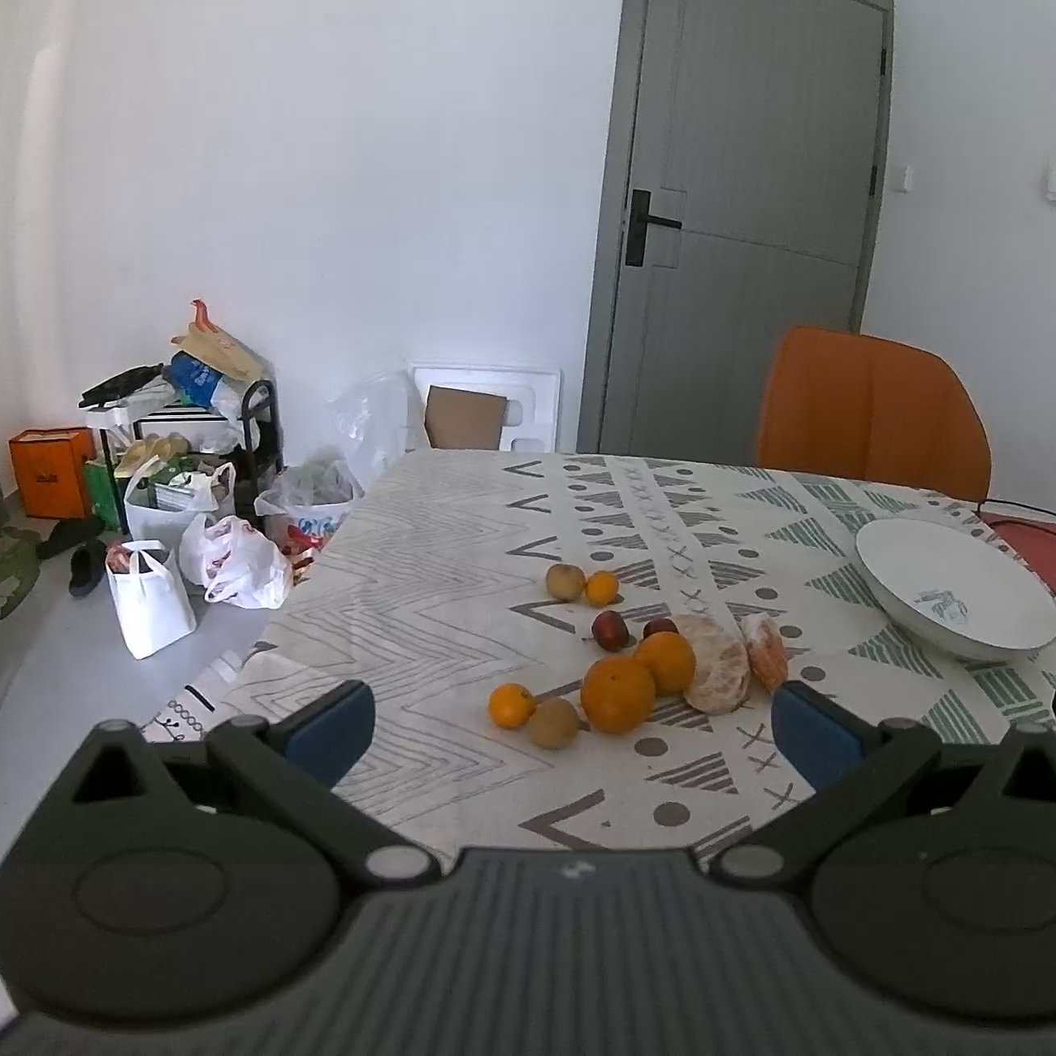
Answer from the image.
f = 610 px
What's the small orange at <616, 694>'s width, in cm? Approximately 4.1 centimetres.
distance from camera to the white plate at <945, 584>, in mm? Around 494 millimetres.
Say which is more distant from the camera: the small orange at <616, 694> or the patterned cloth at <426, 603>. The farther one is the patterned cloth.
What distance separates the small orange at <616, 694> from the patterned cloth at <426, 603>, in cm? That's roughly 16.1 centimetres.
